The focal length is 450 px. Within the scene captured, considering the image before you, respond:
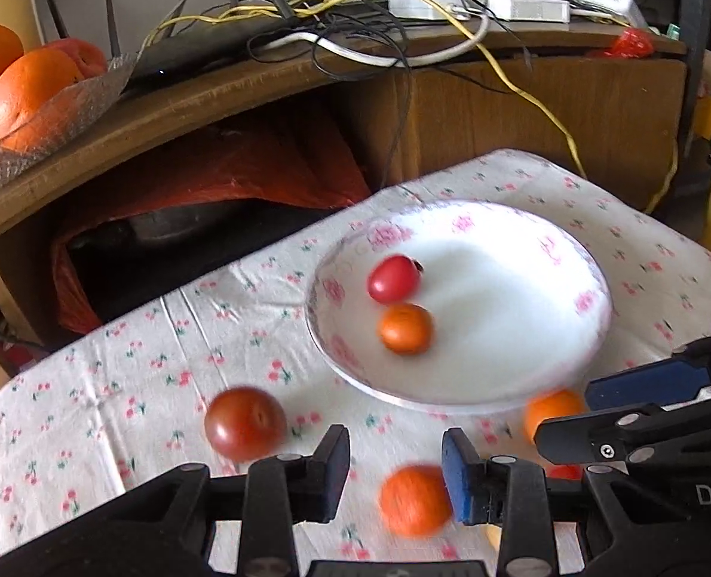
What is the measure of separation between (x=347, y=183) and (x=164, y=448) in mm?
349

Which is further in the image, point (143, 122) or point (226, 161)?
point (226, 161)

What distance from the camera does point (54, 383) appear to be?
27.1 centimetres

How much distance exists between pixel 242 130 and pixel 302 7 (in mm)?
165

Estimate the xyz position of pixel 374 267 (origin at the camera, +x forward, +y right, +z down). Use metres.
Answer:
(0.308, 0.013, -0.015)

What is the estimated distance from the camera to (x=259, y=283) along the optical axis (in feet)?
1.068

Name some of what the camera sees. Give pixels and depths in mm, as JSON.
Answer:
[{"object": "white flowered plate", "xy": [514, 373], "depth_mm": 229}, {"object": "darker tomato", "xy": [245, 424], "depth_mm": 199}, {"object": "red tomato", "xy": [394, 279], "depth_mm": 272}, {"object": "loose orange", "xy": [415, 500], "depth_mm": 165}]

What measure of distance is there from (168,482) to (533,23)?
56.5 cm

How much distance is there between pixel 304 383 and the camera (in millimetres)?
254

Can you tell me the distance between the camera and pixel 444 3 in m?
0.440

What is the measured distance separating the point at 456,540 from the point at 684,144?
706 millimetres

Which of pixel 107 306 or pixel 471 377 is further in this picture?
pixel 107 306

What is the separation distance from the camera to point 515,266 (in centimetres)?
29.4

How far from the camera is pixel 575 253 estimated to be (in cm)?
26.4

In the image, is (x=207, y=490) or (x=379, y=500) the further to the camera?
(x=379, y=500)

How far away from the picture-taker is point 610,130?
457mm

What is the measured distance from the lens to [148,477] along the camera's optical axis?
0.213m

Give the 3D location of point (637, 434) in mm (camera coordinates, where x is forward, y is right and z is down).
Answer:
(99, 76, 38)
